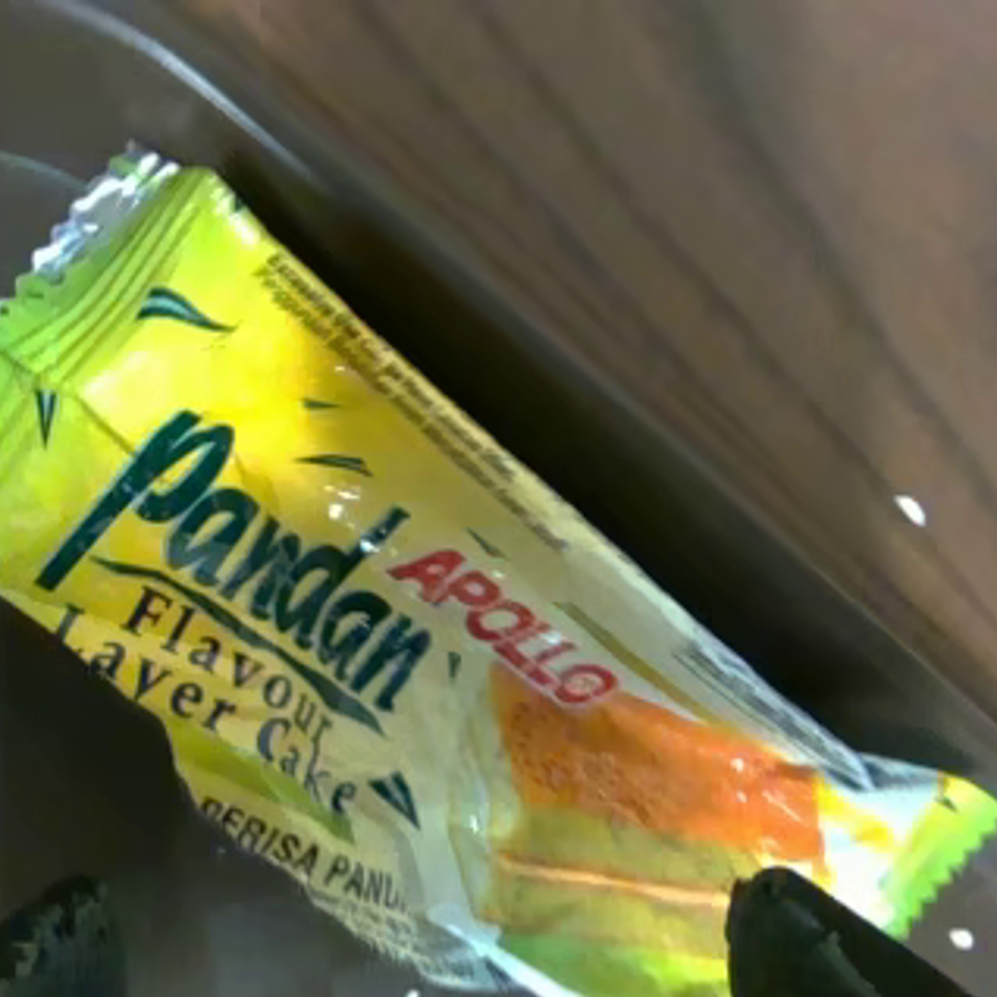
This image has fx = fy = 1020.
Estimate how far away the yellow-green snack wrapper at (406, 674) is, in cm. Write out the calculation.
Actual size: about 5.0 cm
Endpoints: (262, 855), (550, 496)
Apparent size = sqrt((550 - 262)^2 + (855 - 496)^2) = 460 px
Depth = focal length * actual size / apparent size = 1020 * 5.0 / 460 = 11.1 cm
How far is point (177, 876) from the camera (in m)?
0.114
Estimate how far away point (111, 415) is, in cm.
10.0
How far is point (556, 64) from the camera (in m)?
0.127
